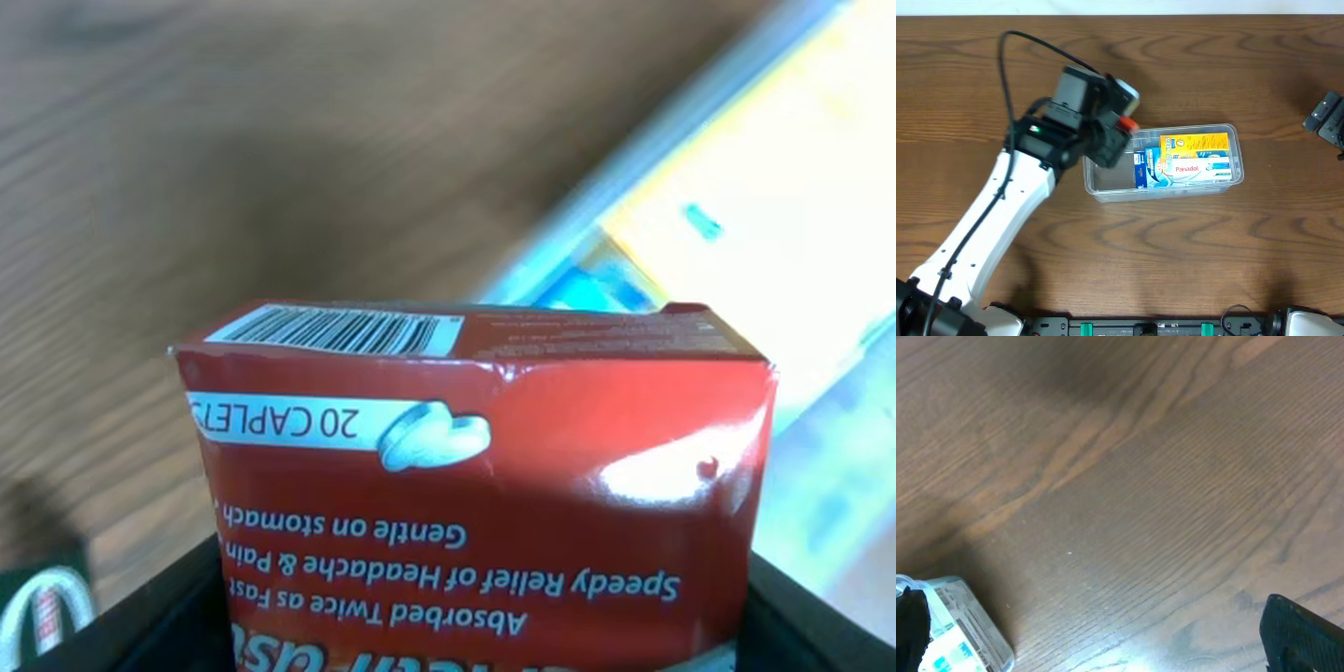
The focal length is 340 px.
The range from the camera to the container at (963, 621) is 279 mm.
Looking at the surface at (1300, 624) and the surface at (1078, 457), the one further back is the surface at (1078, 457).
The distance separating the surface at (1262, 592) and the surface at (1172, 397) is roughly 207 mm.
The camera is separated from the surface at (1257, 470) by 333 mm.
